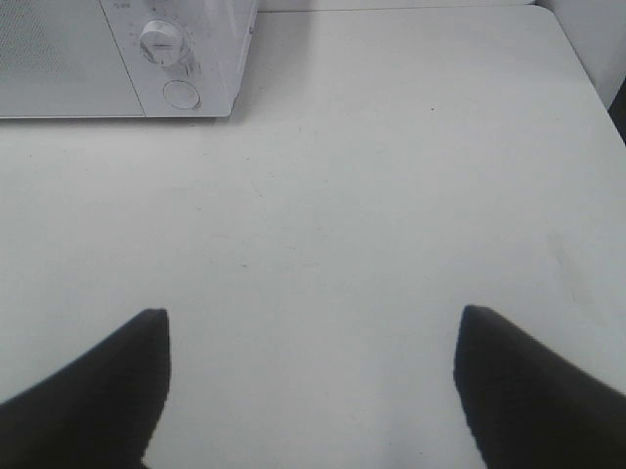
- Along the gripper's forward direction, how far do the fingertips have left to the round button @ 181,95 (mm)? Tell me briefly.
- 414 mm forward.
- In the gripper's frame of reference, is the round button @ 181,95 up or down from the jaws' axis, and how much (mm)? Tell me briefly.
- Jog 8 mm up.
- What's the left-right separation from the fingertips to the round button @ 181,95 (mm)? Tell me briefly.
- About 126 mm left.
